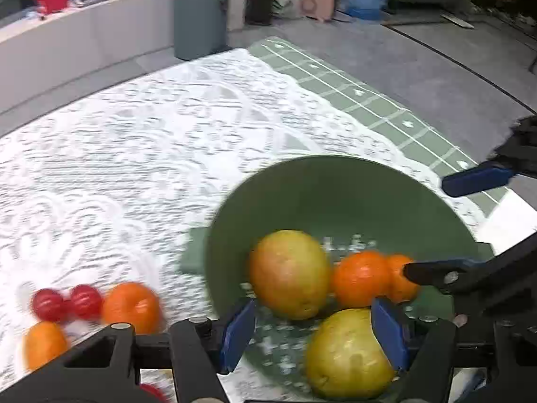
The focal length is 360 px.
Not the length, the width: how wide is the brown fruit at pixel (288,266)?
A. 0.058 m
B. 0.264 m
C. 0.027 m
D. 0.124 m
A. 0.058 m
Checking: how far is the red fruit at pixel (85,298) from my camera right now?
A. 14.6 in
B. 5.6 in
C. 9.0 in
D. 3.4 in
C. 9.0 in
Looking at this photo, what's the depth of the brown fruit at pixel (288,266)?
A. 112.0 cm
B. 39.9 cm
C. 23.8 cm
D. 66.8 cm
C. 23.8 cm
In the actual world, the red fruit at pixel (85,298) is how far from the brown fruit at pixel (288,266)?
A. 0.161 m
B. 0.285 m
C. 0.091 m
A. 0.161 m
